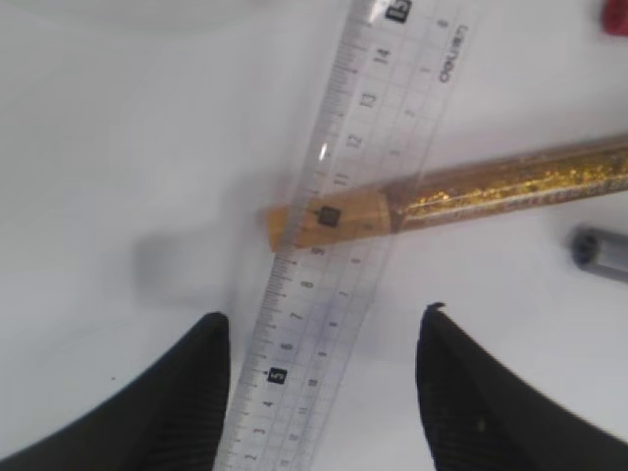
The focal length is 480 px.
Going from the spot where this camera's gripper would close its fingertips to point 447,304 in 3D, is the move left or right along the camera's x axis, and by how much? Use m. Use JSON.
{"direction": "right", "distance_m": 0.037}

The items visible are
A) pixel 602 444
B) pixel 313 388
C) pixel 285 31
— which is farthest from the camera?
pixel 313 388

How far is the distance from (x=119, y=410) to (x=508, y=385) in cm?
6.5

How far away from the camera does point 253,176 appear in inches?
5.24

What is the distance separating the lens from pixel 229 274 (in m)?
0.139

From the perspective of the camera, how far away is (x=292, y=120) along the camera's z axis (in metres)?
0.130

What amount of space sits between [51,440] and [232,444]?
3.58 inches

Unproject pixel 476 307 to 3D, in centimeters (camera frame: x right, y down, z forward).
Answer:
(4.8, 2.6, 14.4)

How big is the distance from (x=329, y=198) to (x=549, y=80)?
6.7cm

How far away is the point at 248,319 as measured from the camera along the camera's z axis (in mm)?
142

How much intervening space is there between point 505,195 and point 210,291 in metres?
0.086

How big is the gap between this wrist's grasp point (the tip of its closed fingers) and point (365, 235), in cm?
3.0

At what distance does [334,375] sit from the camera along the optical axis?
147 millimetres

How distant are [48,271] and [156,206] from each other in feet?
0.117

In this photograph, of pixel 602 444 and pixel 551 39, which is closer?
pixel 602 444

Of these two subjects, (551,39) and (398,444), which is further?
(398,444)

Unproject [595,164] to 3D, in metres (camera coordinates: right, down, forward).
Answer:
(0.074, -0.015, 0.128)

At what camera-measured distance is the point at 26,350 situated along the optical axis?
0.460ft

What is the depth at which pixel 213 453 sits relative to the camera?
106 millimetres

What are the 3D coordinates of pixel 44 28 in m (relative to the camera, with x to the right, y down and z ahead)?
(-0.068, -0.048, 0.123)

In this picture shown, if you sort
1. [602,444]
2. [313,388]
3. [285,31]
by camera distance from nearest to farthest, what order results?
[602,444]
[285,31]
[313,388]

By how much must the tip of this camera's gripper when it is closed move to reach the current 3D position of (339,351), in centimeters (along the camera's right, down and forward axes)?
(0.5, 0.8, 2.5)

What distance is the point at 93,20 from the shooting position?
0.403 ft

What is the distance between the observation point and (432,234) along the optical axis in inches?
5.45

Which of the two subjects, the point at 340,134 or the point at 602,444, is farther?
the point at 340,134

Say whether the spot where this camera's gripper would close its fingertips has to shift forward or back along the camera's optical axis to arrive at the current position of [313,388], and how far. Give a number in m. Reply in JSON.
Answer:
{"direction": "forward", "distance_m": 0.027}
